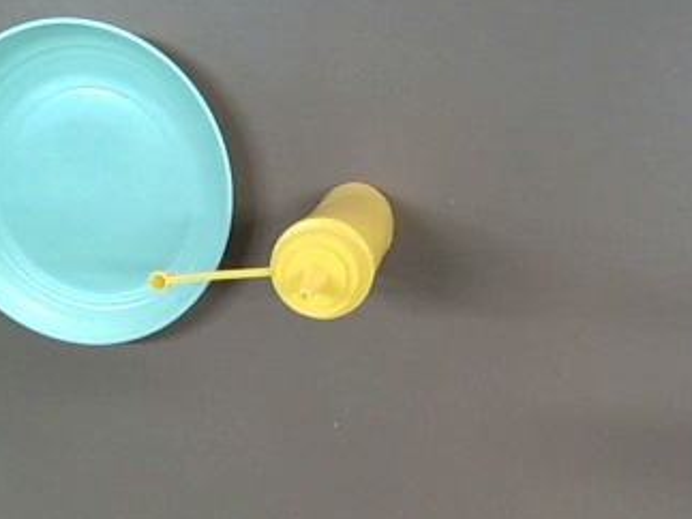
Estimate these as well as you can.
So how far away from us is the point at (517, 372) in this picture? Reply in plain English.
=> The estimated depth of the point at (517, 372) from the camera is 51.7 cm.
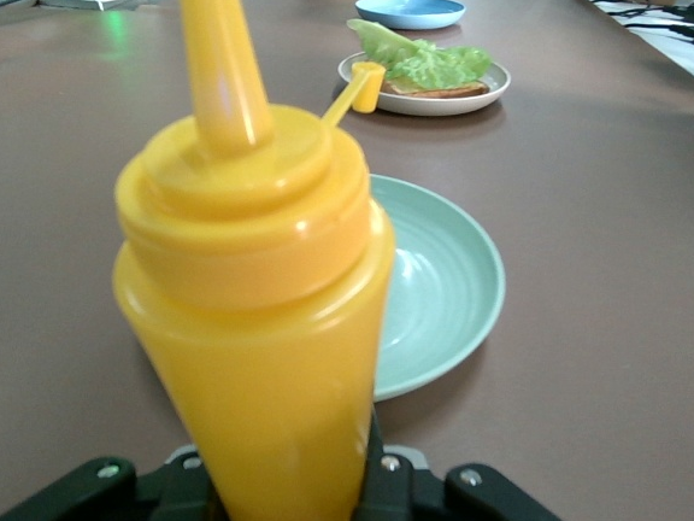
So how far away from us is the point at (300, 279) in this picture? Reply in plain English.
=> The estimated depth of the point at (300, 279) from the camera is 7.2 cm.
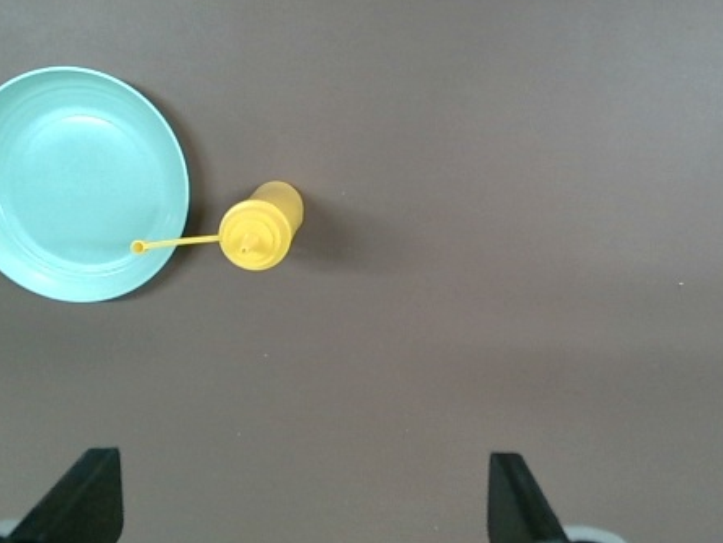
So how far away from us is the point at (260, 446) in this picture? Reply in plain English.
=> The estimated depth of the point at (260, 446) from the camera is 60.1 cm.
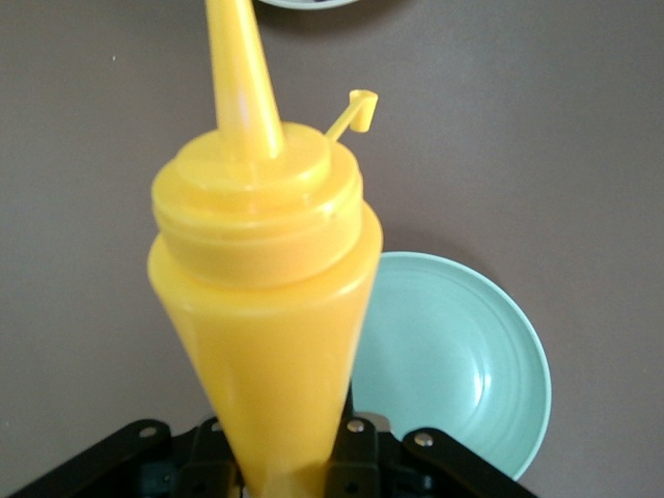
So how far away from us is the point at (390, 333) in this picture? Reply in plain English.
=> The estimated depth of the point at (390, 333) from the camera is 29.9 cm.
